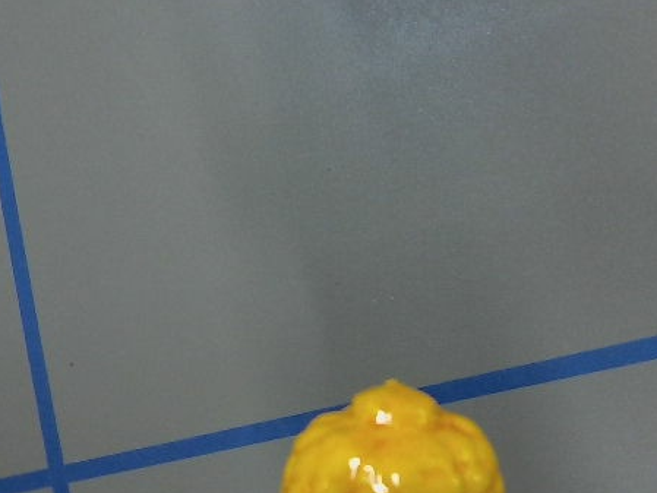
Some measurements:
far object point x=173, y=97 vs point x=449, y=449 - point x=173, y=97
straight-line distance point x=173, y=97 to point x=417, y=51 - 13.3 centimetres
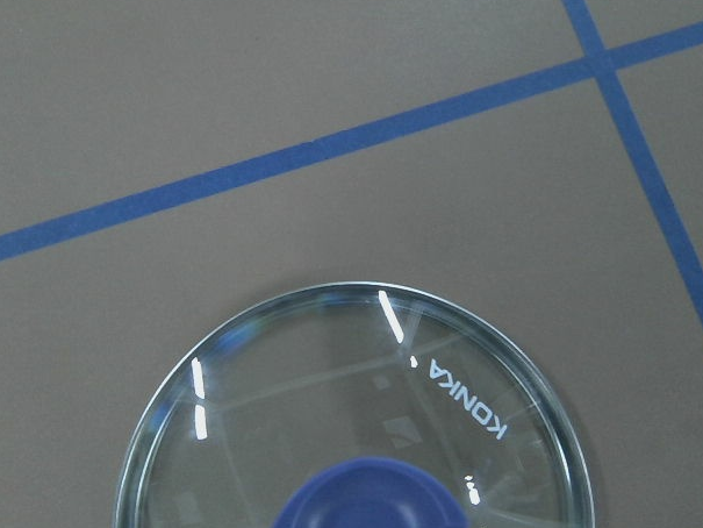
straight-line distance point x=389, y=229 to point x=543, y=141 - 7.8 centimetres
